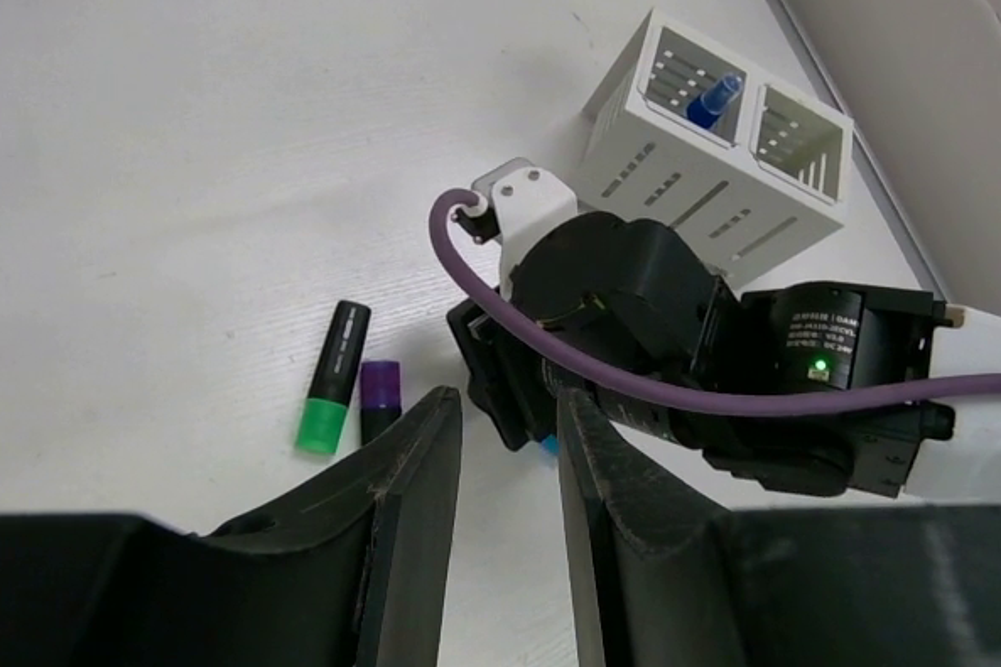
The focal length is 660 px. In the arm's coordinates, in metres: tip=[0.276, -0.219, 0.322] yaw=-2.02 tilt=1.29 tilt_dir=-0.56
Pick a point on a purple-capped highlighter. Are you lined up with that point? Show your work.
Purple-capped highlighter: pixel (380, 375)
Spot straight below the gripper: (356, 523)
Error right in the picture: about 0.006 m
Error up in the picture: about 0.093 m
Picture right, in the arm's axes = (cos(yaw), sin(yaw)) = (cos(-2.02), sin(-2.02)) = (-0.434, -0.901)
Picture up, in the arm's axes = (-sin(yaw), cos(yaw)) = (0.901, -0.434)
Move = error right * picture right + error up * picture up = 0.006 * (-0.434, -0.901) + 0.093 * (0.901, -0.434) = (0.081, -0.046) m
Goal = tip + move = (0.276, -0.219) + (0.081, -0.046) = (0.357, -0.265) m
Length of the move = sqrt(0.081^2 + (-0.046)^2) = 0.093 m
Lined up (within 0.02 m)? 0.093 >= 0.02, so no
